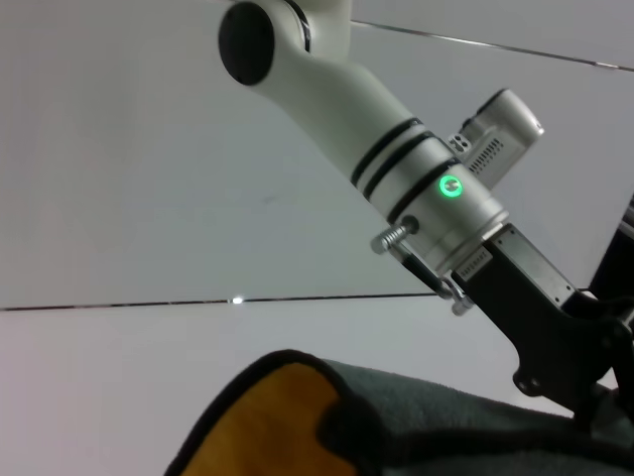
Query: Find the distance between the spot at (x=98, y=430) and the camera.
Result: About 64.4 centimeters.
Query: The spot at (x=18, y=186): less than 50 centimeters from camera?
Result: Nope.
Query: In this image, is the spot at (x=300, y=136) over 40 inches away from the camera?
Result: Nope.
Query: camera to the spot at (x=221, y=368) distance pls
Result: About 75.2 centimeters.
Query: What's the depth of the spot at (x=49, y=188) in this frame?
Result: About 69.3 centimeters.
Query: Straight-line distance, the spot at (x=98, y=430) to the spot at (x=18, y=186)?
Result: About 27.9 centimeters.
